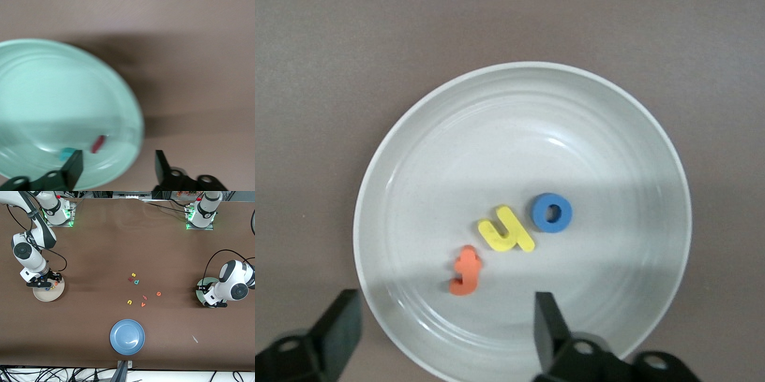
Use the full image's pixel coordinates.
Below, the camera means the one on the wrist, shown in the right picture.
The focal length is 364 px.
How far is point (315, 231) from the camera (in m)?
0.22
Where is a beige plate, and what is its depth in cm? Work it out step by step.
Position in the image: (406, 163)
Endpoints: (359, 280), (681, 168)
Size in pixels = √((681 - 359)² + (280 - 168)²) = 341 px
Physical size ≈ 19.7 cm
Depth = focal length · physical size / size in pixels = 364 · 19.7 / 341 = 21.0 cm
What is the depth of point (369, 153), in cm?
22.1
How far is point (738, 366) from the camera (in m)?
0.26
